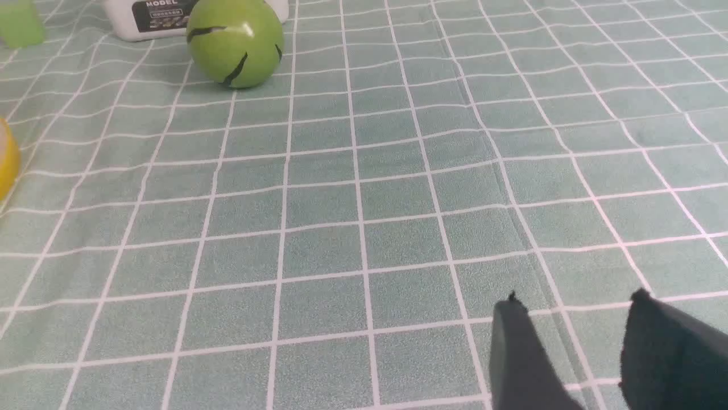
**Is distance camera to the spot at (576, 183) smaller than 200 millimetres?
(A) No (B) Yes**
(A)

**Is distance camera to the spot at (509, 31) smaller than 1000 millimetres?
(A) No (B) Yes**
(B)

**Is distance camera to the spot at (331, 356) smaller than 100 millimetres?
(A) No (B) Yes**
(A)

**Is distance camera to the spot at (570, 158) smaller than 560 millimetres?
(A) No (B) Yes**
(B)

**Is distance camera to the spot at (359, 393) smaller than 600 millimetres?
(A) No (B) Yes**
(B)

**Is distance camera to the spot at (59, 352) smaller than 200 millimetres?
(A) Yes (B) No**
(B)

